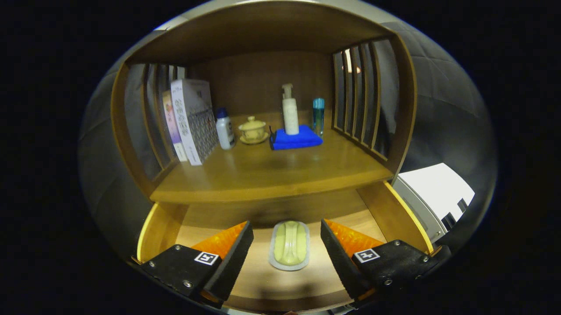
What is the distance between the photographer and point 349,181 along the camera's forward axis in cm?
23.8

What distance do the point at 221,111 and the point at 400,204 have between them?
0.474 m

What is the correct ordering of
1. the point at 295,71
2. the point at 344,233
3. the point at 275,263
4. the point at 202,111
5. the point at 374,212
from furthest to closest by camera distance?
the point at 295,71
the point at 202,111
the point at 374,212
the point at 275,263
the point at 344,233

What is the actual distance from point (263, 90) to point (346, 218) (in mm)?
496

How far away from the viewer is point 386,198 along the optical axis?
23.4cm

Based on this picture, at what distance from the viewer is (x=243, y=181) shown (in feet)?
0.841

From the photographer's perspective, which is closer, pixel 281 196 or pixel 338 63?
pixel 281 196

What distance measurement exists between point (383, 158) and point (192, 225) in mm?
498

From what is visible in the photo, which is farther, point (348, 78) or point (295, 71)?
point (295, 71)

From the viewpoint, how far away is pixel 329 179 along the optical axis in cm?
24.7

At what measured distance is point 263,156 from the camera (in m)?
0.340

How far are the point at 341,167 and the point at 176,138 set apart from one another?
41.6 cm

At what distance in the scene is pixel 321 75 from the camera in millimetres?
406

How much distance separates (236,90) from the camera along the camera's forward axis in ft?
1.327

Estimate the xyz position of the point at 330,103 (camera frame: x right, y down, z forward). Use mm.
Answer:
(174, -256, 473)

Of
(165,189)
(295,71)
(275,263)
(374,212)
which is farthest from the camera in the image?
(295,71)

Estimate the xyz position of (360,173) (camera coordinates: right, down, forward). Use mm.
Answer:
(152, 23, 257)

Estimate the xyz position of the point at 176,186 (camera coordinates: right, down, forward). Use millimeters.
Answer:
(-232, 57, 242)

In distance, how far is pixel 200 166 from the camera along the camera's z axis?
12.17 inches

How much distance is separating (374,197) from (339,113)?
345mm

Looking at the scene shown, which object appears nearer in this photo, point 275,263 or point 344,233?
point 344,233

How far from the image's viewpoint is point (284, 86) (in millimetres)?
363

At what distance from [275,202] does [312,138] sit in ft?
0.713
